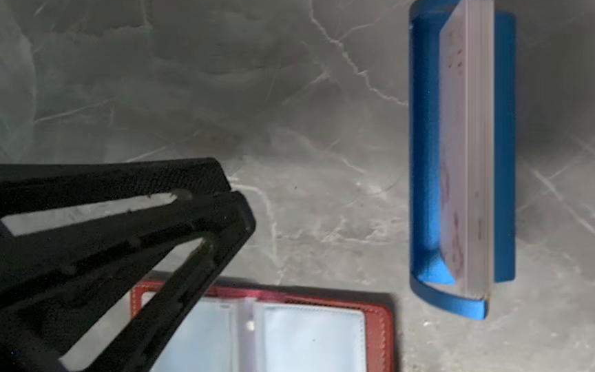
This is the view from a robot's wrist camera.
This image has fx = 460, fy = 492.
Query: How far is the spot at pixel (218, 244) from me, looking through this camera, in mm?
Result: It's 177 millimetres away.
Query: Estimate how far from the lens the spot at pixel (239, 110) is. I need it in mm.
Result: 260 millimetres, roughly.
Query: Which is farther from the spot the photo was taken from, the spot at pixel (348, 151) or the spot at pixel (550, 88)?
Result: It would be the spot at pixel (348, 151).
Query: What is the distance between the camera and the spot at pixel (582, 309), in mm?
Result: It's 166 millimetres away.
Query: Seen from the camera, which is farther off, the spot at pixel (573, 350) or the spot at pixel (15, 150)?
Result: The spot at pixel (15, 150) lies farther out.
